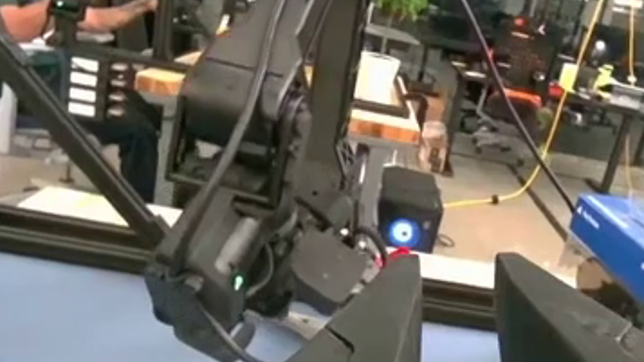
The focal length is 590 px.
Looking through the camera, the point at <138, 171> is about 196 cm away.
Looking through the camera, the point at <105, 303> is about 59 cm away.
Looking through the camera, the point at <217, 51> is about 37 cm away.
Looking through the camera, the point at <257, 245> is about 39 cm away.
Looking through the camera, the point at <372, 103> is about 182 cm away.
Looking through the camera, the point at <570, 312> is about 8 cm away.
